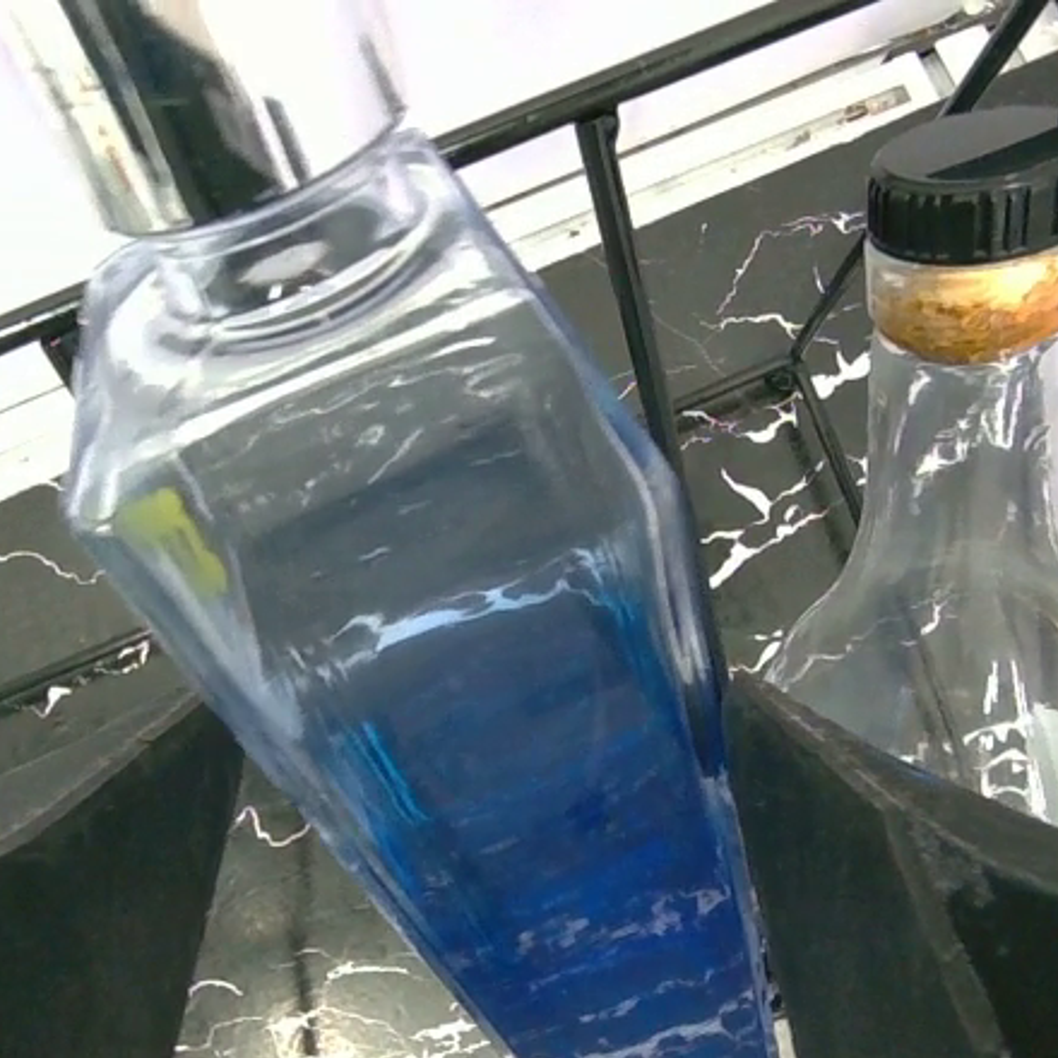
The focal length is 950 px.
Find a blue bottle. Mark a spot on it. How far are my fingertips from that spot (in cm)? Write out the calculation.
Where the fingertips would meet: at (482, 700), depth ≈ 14.9 cm
Blue bottle: at (381, 506), depth ≈ 9.3 cm
Ahead = object depth − fingertip depth = 9.3 − 14.9 = -5.6 cm
Right of the fingertips ≈ -0.9 cm
Down from the fingertips ≈ -2.6 cm
Total distance = √(ahead² + right² + down²) = √((-5.6)² + (-0.9)² + (-2.6)²) = 6.2 cm
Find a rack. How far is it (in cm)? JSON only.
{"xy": [585, 107], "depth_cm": 13.2}
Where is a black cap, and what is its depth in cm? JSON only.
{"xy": [989, 186], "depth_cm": 11.6}
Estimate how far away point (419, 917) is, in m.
0.146
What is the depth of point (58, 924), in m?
0.089
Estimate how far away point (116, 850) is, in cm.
10.2
